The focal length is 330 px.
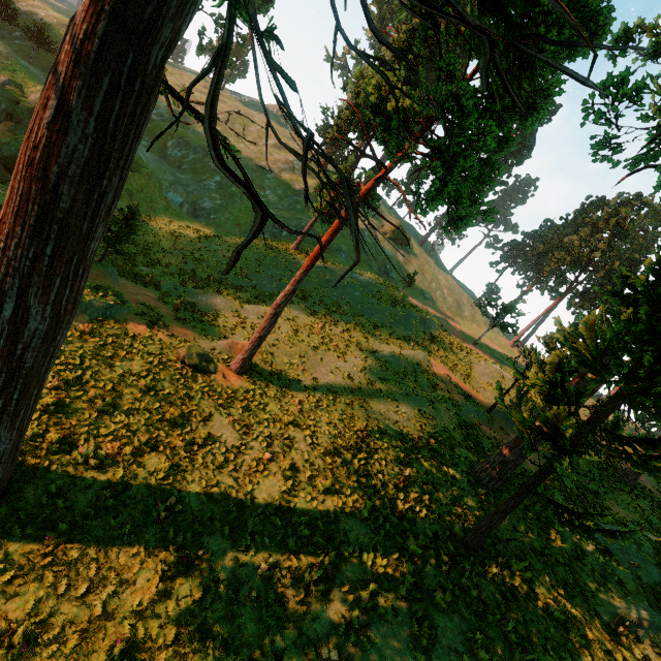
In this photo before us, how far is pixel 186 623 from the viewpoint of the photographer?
723 centimetres

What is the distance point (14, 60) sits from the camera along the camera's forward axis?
2973 cm

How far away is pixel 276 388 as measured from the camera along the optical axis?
55.7 feet

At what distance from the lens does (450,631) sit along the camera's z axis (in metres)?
8.46

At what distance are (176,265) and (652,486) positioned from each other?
4274 cm

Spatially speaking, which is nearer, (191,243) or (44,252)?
(44,252)

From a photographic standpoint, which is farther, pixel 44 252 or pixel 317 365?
pixel 317 365

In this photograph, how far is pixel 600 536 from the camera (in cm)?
1402

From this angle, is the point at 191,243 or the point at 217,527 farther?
the point at 191,243

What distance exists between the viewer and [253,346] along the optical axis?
1619 centimetres

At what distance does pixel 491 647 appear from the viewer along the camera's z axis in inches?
325

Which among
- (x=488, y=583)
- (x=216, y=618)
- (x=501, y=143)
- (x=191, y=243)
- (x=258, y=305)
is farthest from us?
(x=191, y=243)

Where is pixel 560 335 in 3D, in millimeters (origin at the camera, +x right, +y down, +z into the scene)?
(7138, 144, 10266)

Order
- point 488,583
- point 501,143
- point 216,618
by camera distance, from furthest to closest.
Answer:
1. point 501,143
2. point 488,583
3. point 216,618

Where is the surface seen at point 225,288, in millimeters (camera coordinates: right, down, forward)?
(-8207, -3275, 25875)

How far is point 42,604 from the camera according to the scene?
22.2 feet

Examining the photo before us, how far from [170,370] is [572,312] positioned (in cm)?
7147

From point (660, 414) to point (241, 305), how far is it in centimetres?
2094

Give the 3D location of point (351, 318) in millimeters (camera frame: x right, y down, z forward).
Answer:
(1698, -952, 26500)

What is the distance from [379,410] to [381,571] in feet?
29.5

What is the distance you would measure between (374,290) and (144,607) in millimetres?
28290

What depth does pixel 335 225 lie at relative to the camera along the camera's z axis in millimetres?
15188

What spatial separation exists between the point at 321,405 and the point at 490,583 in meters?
9.24
